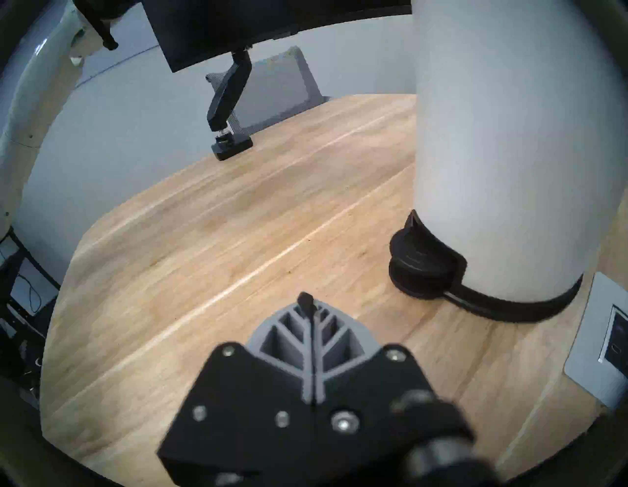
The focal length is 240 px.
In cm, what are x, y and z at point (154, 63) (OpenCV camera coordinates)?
(-89.3, -100.2, 115.0)

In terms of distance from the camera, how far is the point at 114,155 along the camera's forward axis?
1250 millimetres

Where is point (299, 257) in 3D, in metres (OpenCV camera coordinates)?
(-0.013, 0.022, 0.271)

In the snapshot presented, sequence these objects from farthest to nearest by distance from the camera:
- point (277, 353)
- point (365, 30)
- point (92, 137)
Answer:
point (365, 30) → point (92, 137) → point (277, 353)

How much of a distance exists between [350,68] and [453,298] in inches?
75.51

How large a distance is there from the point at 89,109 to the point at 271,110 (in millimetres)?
1091

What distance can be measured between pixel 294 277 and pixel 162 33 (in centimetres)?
72.9

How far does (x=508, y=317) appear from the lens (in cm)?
16.0

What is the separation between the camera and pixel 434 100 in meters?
0.132

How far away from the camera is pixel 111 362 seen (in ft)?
0.717

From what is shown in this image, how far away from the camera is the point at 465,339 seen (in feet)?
0.543

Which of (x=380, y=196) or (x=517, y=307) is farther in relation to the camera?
(x=380, y=196)

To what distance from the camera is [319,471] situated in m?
0.038

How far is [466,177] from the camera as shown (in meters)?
0.134

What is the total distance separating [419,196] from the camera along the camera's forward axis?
0.195 metres

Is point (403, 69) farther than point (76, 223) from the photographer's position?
Yes

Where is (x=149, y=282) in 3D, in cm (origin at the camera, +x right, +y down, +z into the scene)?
(-21.8, 6.0, 30.2)

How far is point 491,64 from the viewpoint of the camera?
0.285 ft

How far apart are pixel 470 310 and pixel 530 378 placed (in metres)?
0.067

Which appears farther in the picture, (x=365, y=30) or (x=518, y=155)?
(x=365, y=30)

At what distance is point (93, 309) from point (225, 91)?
1.791ft

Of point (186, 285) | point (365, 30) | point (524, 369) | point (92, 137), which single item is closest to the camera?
point (524, 369)

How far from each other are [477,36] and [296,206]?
0.285m
